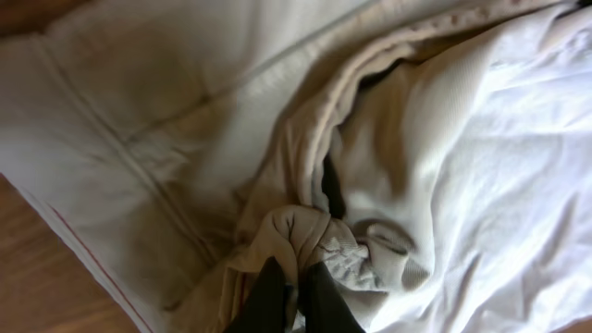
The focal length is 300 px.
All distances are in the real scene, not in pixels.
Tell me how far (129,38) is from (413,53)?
10.7 centimetres

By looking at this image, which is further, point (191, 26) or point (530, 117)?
point (530, 117)

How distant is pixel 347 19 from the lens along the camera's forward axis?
0.377ft

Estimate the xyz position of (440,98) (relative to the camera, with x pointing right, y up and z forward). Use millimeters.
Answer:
(54, 26, 112)

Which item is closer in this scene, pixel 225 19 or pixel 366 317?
pixel 225 19

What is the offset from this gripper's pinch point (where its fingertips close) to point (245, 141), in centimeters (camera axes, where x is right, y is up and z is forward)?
(-2.1, 4.4, 3.2)

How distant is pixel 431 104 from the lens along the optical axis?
0.112m

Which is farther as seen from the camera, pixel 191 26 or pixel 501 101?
pixel 501 101

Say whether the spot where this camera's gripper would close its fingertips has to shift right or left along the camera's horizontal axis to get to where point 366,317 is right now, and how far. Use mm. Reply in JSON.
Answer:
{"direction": "right", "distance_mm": 30}

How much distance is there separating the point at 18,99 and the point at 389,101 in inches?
5.32

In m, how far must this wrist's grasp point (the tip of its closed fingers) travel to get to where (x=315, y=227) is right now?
0.018

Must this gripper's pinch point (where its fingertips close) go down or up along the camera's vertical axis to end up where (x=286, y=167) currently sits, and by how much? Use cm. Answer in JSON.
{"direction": "up", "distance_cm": 3.3}

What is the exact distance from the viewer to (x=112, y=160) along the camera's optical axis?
0.394 ft

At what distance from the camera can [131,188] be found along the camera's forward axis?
12.6 centimetres

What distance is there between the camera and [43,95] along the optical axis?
10.6 cm

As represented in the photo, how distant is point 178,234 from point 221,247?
0.020 metres

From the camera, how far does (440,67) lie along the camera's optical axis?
4.45 inches

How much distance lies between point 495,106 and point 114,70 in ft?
0.507

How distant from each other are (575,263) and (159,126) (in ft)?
0.775

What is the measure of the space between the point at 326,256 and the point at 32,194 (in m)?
0.121

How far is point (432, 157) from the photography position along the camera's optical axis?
11.4 cm

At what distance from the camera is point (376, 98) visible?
120mm

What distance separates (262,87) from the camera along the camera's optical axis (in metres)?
0.120

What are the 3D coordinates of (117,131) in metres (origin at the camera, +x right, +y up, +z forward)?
(-0.070, 0.014, 0.116)

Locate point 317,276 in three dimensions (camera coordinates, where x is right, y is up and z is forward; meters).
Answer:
(0.005, -0.029, 0.079)
